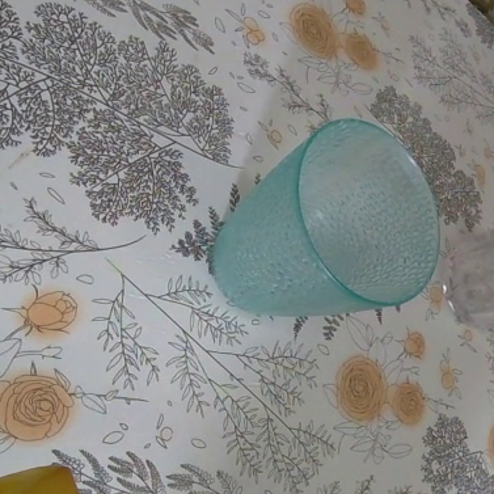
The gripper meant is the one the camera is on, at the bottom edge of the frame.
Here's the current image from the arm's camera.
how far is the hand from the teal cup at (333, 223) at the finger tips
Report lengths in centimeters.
About 19.0 cm

